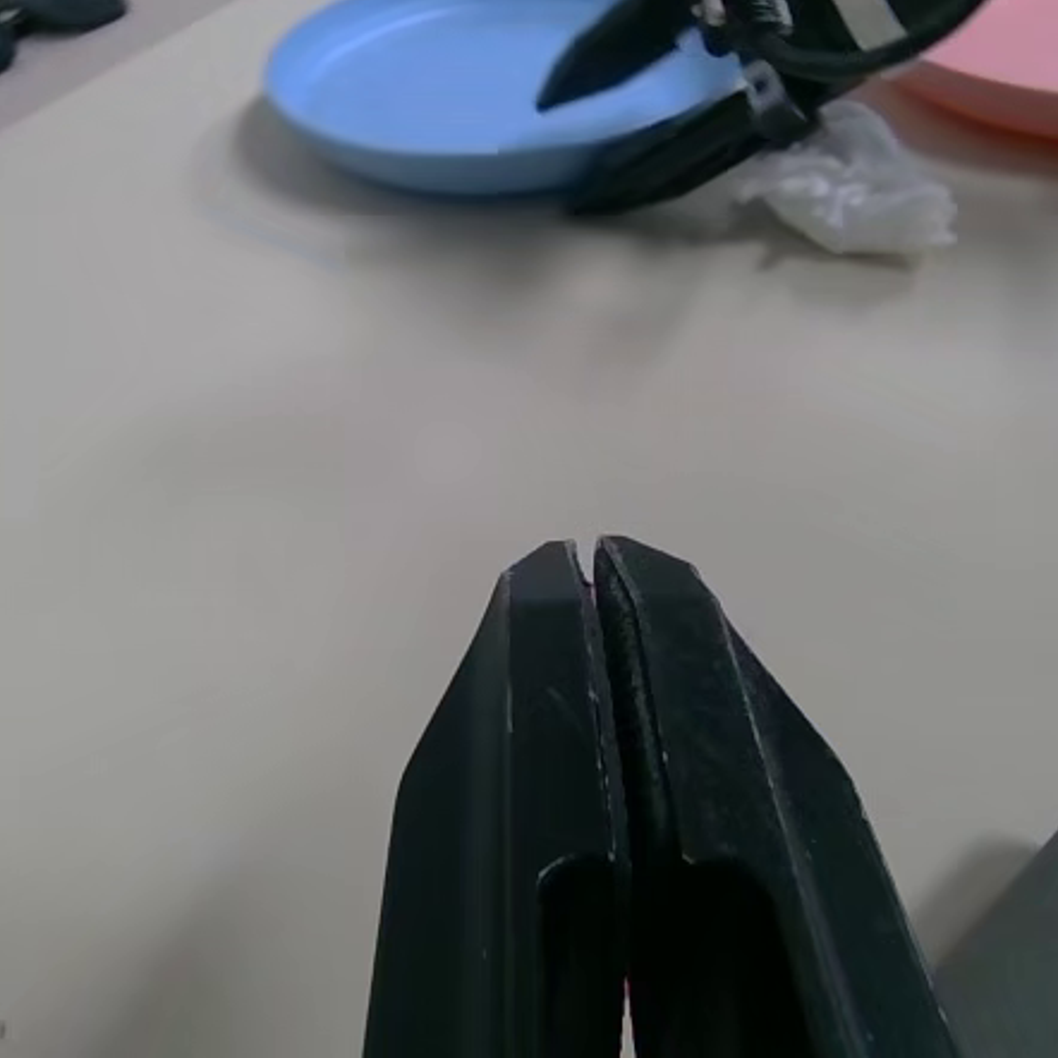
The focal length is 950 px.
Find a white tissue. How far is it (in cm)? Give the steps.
Location: (850, 190)
Endpoints: (812, 237), (906, 152)
Apparent size = sqrt((906 - 812)^2 + (237 - 152)^2) = 127 px
True size ≈ 4.1 cm
Distance = focal length * true size / apparent size = 950 * 4.1 / 127 = 30.7 cm
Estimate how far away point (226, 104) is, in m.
0.420
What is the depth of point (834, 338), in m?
0.261
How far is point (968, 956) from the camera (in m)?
0.138
